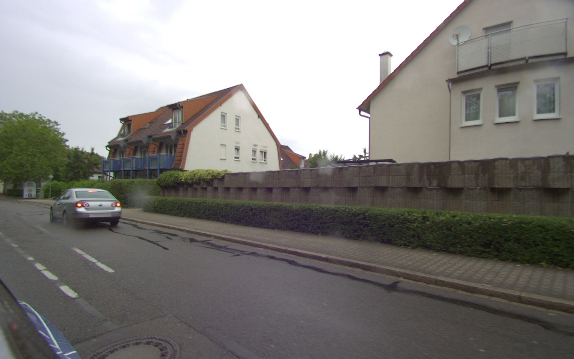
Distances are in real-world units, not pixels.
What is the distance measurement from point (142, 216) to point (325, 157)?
17483 millimetres

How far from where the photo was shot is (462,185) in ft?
23.5

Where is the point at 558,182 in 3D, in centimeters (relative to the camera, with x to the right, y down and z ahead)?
(551, 7, 595)

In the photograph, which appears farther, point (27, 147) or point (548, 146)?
point (27, 147)

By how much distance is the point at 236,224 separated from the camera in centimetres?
1151

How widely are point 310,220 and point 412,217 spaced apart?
119 inches

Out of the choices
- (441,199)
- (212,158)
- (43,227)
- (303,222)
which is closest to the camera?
(441,199)

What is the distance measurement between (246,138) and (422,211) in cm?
2429

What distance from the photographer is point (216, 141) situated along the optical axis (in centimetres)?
2690

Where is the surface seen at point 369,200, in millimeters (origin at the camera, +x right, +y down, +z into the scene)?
(2567, 641, 8782)

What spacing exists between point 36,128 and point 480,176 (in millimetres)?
60085

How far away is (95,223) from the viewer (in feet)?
31.8

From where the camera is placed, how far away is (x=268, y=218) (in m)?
10.3

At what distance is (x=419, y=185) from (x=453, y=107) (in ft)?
19.6

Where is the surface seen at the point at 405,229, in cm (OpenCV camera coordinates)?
(291, 119, 708)

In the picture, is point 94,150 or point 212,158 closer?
point 212,158

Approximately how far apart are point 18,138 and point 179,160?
4088cm

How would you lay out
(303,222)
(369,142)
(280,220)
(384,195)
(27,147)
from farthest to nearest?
(27,147) > (369,142) > (280,220) > (303,222) > (384,195)

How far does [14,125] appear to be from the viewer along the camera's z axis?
149ft

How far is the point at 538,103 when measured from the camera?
10368 millimetres

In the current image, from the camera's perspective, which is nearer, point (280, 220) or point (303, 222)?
point (303, 222)

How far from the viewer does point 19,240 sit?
812 cm

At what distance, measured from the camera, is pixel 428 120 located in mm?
13450
